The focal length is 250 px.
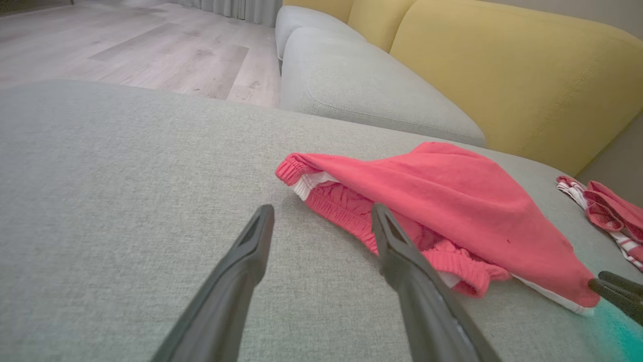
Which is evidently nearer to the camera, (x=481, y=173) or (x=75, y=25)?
(x=481, y=173)

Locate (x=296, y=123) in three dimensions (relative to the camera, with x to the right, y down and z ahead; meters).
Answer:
(-0.035, -0.096, 0.347)

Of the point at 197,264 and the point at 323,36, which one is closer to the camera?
the point at 197,264

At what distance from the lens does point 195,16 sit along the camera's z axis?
97.28 inches

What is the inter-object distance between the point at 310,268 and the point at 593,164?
3.325 ft

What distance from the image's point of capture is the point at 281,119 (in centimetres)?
34.9

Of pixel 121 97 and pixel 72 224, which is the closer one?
pixel 72 224

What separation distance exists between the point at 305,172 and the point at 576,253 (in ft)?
1.065

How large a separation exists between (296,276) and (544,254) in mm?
217

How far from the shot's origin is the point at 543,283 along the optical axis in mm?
196

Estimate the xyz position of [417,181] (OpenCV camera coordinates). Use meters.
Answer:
(0.076, -0.008, 0.196)

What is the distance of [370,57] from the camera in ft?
3.083

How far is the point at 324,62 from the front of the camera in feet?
2.448

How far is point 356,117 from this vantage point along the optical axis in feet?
1.879

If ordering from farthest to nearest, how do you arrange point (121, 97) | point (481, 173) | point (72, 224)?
point (121, 97)
point (481, 173)
point (72, 224)

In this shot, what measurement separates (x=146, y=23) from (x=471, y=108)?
2407 millimetres

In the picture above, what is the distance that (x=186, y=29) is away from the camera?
2007 millimetres

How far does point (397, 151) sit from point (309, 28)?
1.210m

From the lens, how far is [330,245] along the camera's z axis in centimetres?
19.1

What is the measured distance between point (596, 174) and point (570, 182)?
0.511m

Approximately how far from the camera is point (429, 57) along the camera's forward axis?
1089 millimetres

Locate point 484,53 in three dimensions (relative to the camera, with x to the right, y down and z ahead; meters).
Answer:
(0.546, -0.468, 0.803)

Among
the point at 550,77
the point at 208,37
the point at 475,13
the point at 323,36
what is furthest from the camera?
the point at 208,37
